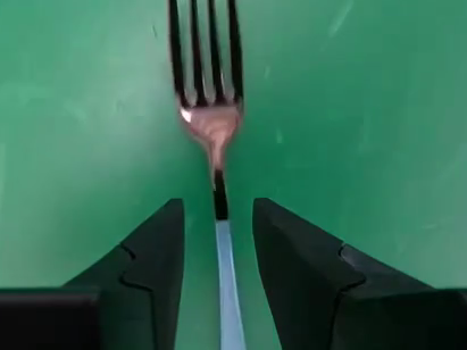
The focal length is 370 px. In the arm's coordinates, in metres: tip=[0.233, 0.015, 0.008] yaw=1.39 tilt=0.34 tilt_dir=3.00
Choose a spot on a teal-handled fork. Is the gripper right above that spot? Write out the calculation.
Teal-handled fork: at (210, 114)
Going straight down, the gripper lands at: (216, 208)
Offset right in the picture ~ -0.003 m
Offset up in the picture ~ 0.031 m
Picture right, in the arm's axes = (cos(yaw), sin(yaw)) = (cos(1.39), sin(1.39)) = (0.180, 0.984)
Picture up, in the arm's axes = (-sin(yaw), cos(yaw)) = (-0.984, 0.180)
Move = offset right * picture right + offset up * picture up = -0.003 * (0.180, 0.984) + 0.031 * (-0.984, 0.180) = (-0.031, 0.003) m
Target = tip + move = (0.233, 0.015) + (-0.031, 0.003) = (0.202, 0.018) m
Length of the move = sqrt((-0.031)**2 + 0.003**2) = 0.031 m
Lined up (within 0.02 m)? 0.031 >= 0.02, so no
